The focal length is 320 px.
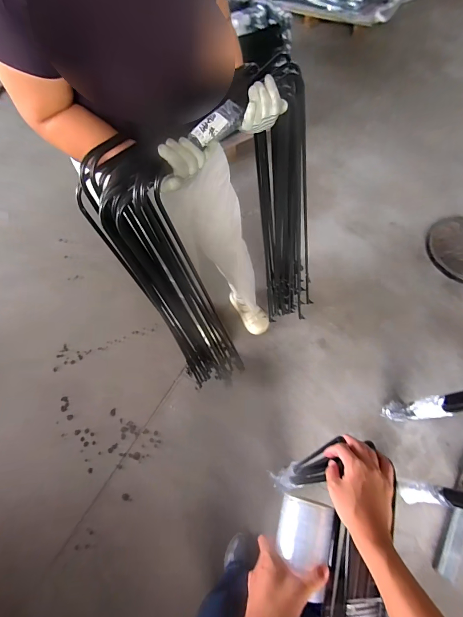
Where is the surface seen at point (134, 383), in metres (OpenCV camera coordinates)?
(-0.429, 0.328, 1.415)

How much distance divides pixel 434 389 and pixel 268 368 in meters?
0.683

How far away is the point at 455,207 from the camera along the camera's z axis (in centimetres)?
184.5

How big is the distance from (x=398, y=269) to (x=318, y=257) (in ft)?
1.346

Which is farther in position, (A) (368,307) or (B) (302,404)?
(A) (368,307)

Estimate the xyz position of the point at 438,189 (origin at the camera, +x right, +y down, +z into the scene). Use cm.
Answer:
(122.1, -70.2, 189.4)

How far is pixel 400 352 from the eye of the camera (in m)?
1.437

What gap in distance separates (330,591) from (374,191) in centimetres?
179.2

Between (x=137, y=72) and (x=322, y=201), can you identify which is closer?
(x=137, y=72)

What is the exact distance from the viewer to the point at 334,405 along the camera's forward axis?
1317mm

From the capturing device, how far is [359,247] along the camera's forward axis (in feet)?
5.442

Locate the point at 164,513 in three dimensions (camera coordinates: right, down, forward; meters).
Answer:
(-0.244, 0.753, 1.179)

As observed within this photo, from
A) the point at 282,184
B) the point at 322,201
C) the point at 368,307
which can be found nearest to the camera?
the point at 282,184

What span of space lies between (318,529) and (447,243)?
160.5 centimetres

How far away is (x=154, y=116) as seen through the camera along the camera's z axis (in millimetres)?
613

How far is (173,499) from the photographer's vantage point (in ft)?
3.919

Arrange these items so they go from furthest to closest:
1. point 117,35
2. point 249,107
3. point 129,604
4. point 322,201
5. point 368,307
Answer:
point 322,201 > point 368,307 > point 129,604 > point 249,107 > point 117,35

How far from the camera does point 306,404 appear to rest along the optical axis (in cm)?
131.0

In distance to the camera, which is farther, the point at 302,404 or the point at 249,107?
the point at 302,404

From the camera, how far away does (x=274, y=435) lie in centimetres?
126.1

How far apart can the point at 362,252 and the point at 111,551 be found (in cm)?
167.6

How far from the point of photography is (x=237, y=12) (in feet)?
5.544

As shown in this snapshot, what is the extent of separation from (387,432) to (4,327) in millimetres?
1807
